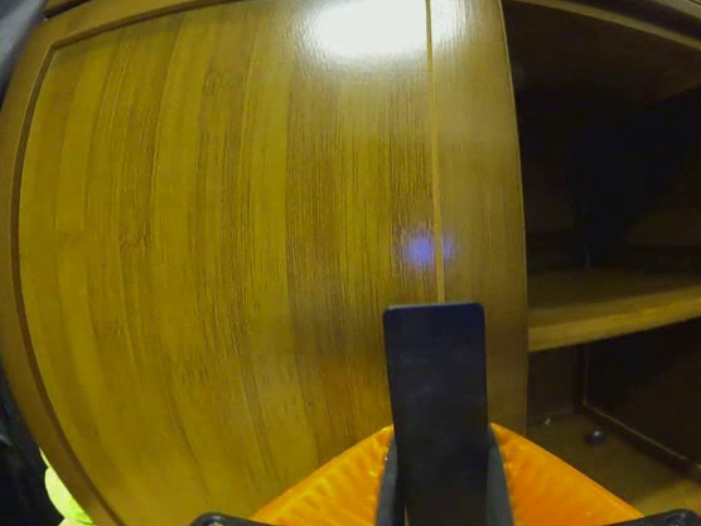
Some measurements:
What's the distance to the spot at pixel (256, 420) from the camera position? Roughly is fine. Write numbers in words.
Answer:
One hundred fifty-seven millimetres
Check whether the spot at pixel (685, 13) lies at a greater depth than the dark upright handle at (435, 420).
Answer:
Yes
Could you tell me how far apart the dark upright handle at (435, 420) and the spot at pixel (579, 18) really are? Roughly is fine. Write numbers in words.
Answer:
Two hundred fifty-three millimetres
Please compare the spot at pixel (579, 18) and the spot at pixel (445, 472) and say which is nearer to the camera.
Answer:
The spot at pixel (445, 472)
